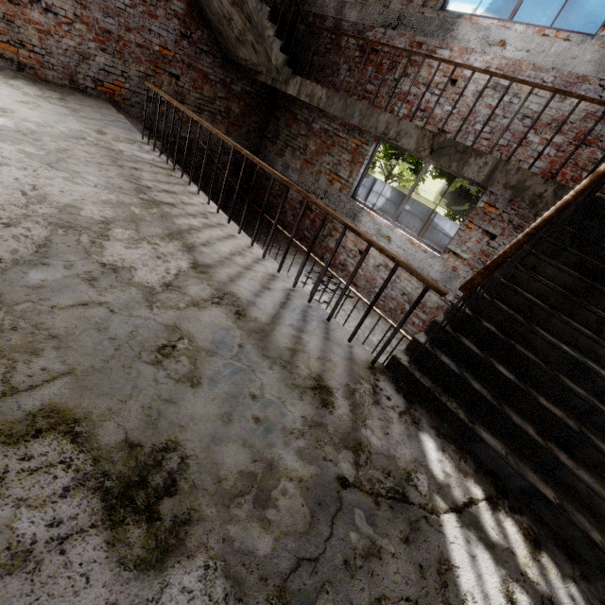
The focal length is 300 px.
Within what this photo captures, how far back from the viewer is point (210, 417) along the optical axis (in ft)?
5.09

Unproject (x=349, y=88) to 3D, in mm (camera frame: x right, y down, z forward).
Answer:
(1046, -4786, 6762)

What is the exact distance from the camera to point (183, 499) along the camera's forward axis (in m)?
1.23

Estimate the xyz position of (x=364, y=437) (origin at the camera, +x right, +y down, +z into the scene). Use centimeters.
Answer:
(37, 81, 183)

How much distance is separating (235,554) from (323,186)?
7.58 meters

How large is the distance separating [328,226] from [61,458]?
7.16 m

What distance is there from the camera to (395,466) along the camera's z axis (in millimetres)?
1743

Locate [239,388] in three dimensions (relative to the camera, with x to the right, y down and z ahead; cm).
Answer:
(-37, 50, 176)

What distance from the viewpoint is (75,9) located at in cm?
522

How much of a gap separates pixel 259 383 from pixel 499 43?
6.47 metres

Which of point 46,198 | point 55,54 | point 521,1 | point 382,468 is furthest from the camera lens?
point 55,54

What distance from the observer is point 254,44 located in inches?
223

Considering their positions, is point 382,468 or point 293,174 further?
point 293,174

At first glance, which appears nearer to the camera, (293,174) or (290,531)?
(290,531)

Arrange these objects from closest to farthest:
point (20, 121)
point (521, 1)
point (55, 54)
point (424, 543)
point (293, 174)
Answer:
point (424, 543) < point (20, 121) < point (521, 1) < point (55, 54) < point (293, 174)

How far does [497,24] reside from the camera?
15.8 ft

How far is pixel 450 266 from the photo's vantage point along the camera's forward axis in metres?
5.79

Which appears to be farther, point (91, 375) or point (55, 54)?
point (55, 54)

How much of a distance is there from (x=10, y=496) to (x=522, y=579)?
2253 millimetres

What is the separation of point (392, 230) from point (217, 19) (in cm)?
544

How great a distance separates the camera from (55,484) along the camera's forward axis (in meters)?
1.11

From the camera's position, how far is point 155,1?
18.9 feet

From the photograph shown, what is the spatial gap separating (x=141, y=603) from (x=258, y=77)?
7.95m
